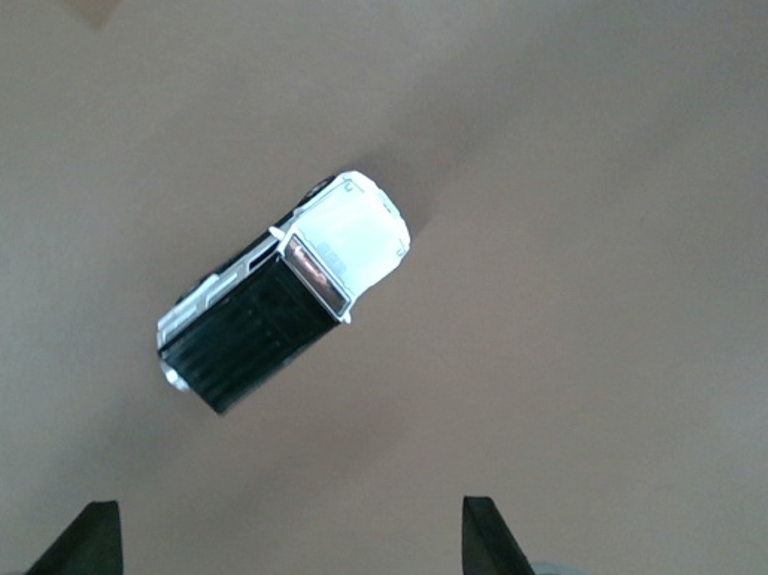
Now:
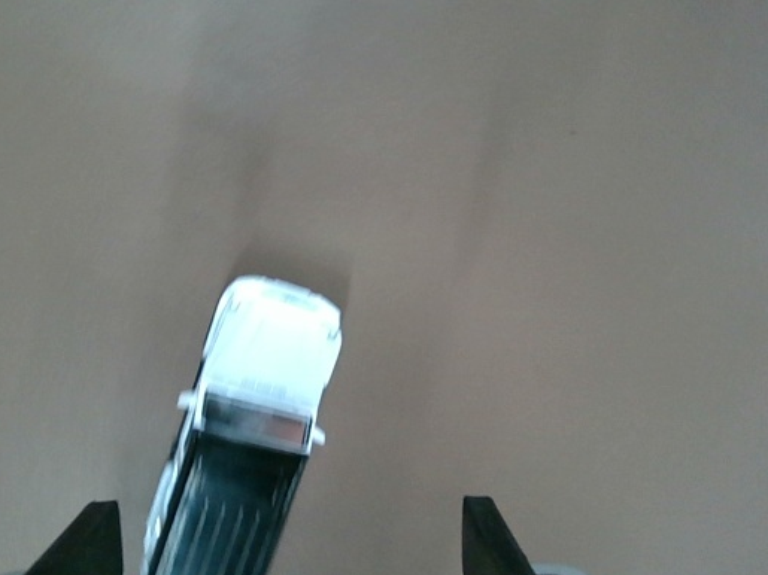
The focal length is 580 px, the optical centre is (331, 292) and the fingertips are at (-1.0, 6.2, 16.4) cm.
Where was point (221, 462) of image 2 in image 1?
[280, 288]
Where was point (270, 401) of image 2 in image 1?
[330, 270]
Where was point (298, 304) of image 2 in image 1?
[390, 215]
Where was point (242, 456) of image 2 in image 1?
[296, 293]
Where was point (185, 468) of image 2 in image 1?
[252, 276]
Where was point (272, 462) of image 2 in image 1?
[312, 312]
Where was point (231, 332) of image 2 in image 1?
[335, 204]
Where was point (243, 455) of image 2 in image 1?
[297, 293]
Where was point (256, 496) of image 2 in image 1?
[285, 328]
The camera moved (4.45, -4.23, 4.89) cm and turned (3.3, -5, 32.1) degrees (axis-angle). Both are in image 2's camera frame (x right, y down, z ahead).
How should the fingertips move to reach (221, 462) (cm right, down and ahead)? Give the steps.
Match in image 1: (280, 288)
Lens distortion: small
Corrected for the turn = (280, 288) rotated by (-3.3, 5, -32.1) degrees = (343, 334)
Parallax in y = 334 − 462 = -128 px
Pixels from centre = 334 − 292 = 42 px
Depth = (focal length × move down − pixels from centre × move ahead) / parallax = (580 × (-4.23) − 42 × 4.89) / (-128) = (-2453.4 − 205.38) / (-128) = -2658.78 / (-128) = 20.8 cm
Right of the camera = (x − centre x) × depth / focal length = (221 − 331) × 20.8 / 580 = -3.9 cm
Down from the camera = (y − centre y) × depth / focal length = (462 − 292) × 20.8 / 580 = 6.1 cm
From the fingertips = (right, down, depth) − fingertips = (-3.9, 6.1, 20.8) − (-1.0, 6.2, 16.4) = (-2.9, -0.1, 4.4) cm
Between the fingers? no
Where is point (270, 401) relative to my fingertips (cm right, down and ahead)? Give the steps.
Match in image 1: (330, 270)
Lens distortion: small
Corrected for the turn = (330, 270) rotated by (-3.3, 5, -32.1) degrees = (376, 292)
Parallax in y = 292 − 401 = -109 px
Pixels from centre = 292 − 292 = 0 px
Depth = (focal length × move down − pixels from centre × move ahead) / parallax = (580 × (-4.23) − 0 × 4.89) / (-109) = (-2453.4 − 0) / (-109) = -2453.4 / (-109) = 22.5 cm
Right of the camera = (x − centre x) × depth / focal length = (270 − 331) × 22.5 / 580 = -2.4 cm
Down from the camera = (y − centre y) × depth / focal length = (401 − 292) × 22.5 / 580 = 4.2 cm
From the fingertips = (right, down, depth) − fingertips = (-2.4, 4.2, 22.5) − (-1.0, 6.2, 16.4) = (-1.4, -2.0, 6.1) cm
Between the fingers? no
